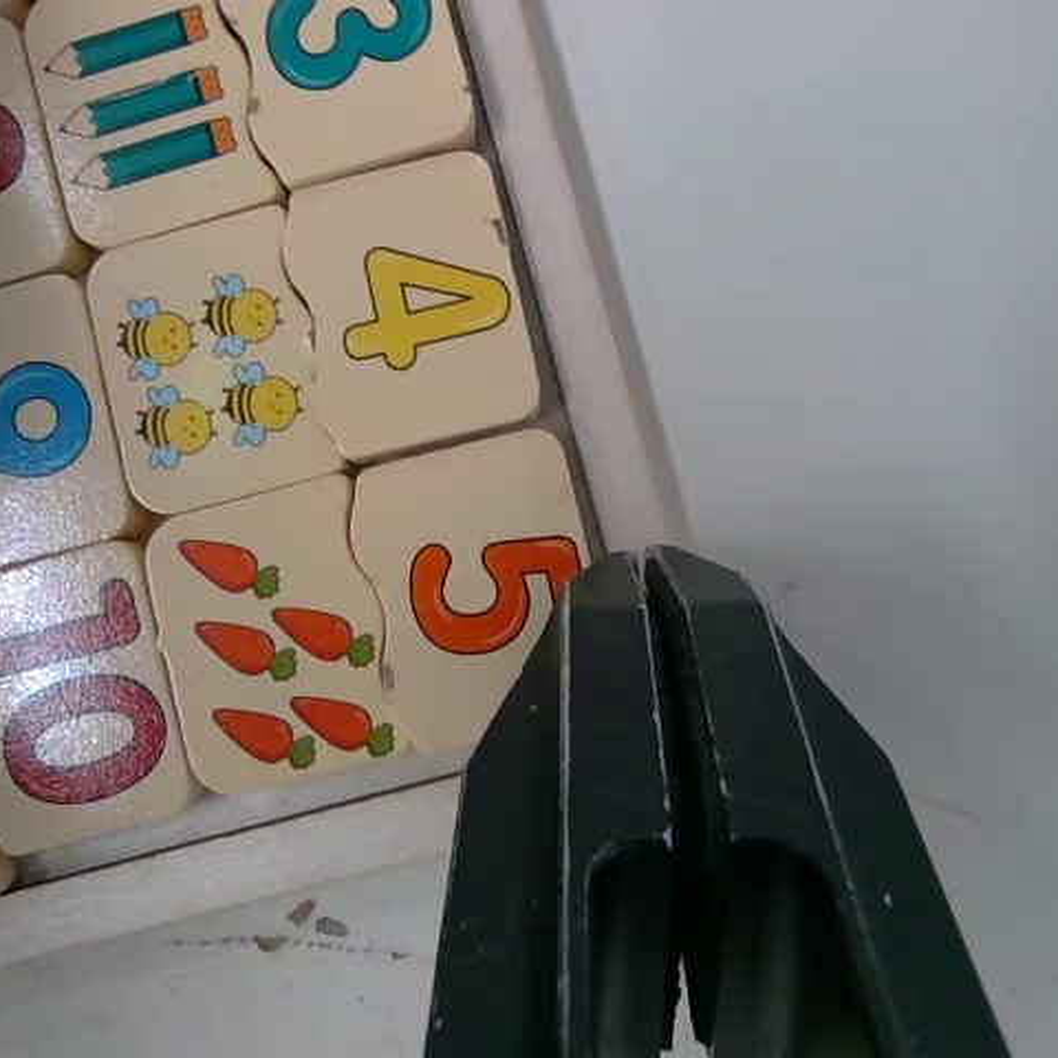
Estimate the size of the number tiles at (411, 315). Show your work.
Actual size: about 3.6 cm
Edges: (380, 175), (440, 441)
Apparent size = sqrt((440 - 380)^2 + (441 - 175)^2) = 273 px
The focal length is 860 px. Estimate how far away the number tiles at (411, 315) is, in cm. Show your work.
Depth = focal length * actual size / apparent size = 860 * 3.6 / 273 = 11.3 cm
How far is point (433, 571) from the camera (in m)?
0.109
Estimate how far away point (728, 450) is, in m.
0.114
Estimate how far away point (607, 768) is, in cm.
6.2
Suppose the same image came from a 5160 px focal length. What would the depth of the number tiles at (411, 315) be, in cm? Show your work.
Depth = focal length * actual size / apparent size = 5160 * 3.6 / 273 = 68.0 cm
